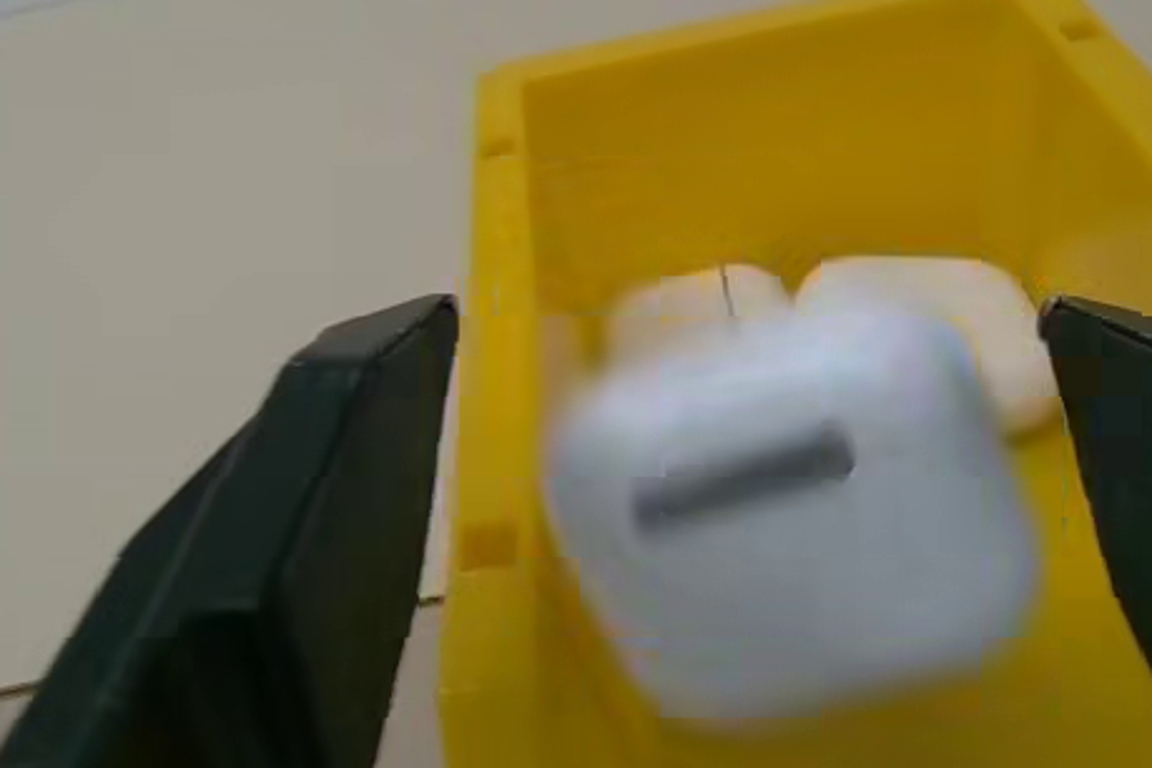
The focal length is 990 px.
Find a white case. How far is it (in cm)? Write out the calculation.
Location: (794, 500)
Edge pixels: (581, 588), (1001, 437)
Size in the image = √((1001 - 581)² + (588 - 437)²) = 446 px
True size ≈ 5.4 cm
Depth = focal length × true size / size in the image = 990 × 5.4 / 446 = 12.0 cm
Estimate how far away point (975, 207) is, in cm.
21.1
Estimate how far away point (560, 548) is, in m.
0.124
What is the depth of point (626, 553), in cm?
11.5
